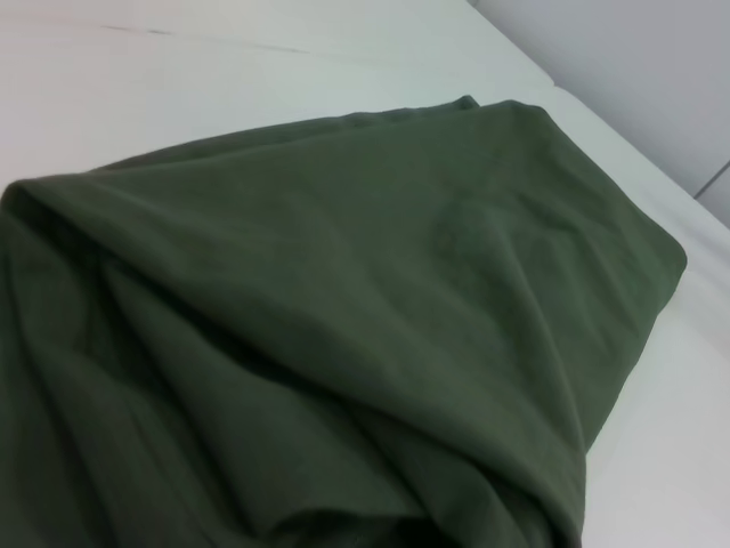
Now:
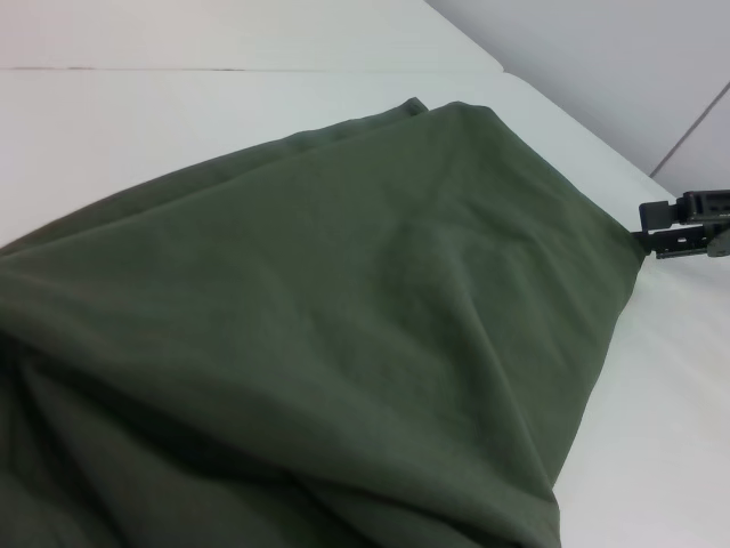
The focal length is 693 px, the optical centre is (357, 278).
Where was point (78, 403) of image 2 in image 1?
[156, 300]
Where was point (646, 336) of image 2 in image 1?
[685, 335]
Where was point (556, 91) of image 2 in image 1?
[604, 108]
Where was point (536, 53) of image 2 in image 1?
[587, 69]
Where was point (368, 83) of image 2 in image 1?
[424, 79]
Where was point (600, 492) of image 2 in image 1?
[634, 464]
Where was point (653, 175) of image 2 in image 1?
[696, 197]
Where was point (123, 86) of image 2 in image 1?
[198, 52]
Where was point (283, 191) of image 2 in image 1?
[342, 157]
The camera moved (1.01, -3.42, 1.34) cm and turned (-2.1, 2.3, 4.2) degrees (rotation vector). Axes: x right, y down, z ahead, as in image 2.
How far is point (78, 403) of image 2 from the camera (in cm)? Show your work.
Same point in image 1: (156, 300)
Lens distortion: small
With the camera's turn undone = (156, 300) rotated by (2.1, -2.3, -4.2) degrees = (127, 291)
Parallax in y = 291 - 403 = -112 px
Pixels from centre = 291 - 278 = 13 px
Depth = (focal length × move down - pixels from centre × move ahead) / parallax = (693 × (-3.42) - 13 × 1.34) / (-112) = (-2370.06 - 17.42) / (-112) = -2387.48 / (-112) = 21.3 cm
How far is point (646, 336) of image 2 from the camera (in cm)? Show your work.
Same point in image 1: (685, 335)
Lens distortion: small
With the camera's turn undone = (685, 335) rotated by (2.1, -2.3, -4.2) degrees = (653, 286)
Parallax in y = 286 - 336 = -50 px
Pixels from centre = 286 - 278 = 8 px
Depth = (focal length × move down - pixels from centre × move ahead) / parallax = (693 × (-3.42) - 8 × 1.34) / (-50) = (-2370.06 - 10.72) / (-50) = -2380.78 / (-50) = 47.6 cm
